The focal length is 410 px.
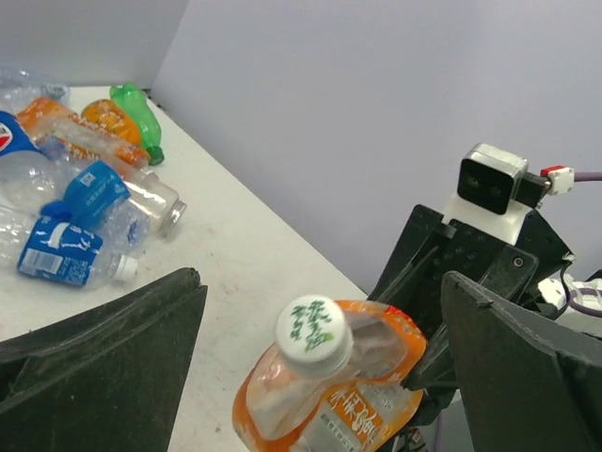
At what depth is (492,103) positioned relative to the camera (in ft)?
2.334

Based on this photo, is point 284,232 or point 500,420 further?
point 284,232

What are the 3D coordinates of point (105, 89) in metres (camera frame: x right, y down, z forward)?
(-0.383, -0.268, 0.833)

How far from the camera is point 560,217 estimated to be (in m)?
0.738

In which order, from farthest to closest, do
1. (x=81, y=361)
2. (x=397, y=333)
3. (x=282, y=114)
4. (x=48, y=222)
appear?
(x=282, y=114), (x=48, y=222), (x=397, y=333), (x=81, y=361)

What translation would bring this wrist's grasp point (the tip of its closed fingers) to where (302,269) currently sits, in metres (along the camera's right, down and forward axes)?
(-0.003, 0.064, 0.622)

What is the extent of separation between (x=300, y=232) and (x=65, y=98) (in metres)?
0.500

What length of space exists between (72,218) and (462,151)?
0.630m

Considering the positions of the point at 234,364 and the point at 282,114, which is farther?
the point at 282,114

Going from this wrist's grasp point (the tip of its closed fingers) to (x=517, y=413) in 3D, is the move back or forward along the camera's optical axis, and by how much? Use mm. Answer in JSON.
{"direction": "back", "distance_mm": 68}

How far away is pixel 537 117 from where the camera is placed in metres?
0.693

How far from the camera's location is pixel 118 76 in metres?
0.853

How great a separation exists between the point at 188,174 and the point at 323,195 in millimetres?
273

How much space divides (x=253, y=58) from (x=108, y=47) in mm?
265

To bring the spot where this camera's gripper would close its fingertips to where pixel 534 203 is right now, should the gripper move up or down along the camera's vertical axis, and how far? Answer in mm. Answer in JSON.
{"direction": "up", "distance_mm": 35}

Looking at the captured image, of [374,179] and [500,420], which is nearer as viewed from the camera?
[500,420]

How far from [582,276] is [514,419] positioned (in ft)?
2.781

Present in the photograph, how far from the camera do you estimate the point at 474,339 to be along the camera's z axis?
10.8 cm

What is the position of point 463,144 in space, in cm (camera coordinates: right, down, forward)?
(29.8, -14.9, 72.4)

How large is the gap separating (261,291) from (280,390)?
0.492 meters

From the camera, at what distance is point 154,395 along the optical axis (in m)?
0.112

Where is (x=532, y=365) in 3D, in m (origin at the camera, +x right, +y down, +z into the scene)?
(0.045, 0.027, 0.075)

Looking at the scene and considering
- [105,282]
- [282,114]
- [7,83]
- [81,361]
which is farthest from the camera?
[282,114]

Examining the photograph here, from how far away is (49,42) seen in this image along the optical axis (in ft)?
2.239

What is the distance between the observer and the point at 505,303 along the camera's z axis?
10.3 cm

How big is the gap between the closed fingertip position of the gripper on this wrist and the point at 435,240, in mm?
179

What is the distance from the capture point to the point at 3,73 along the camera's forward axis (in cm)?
64.5
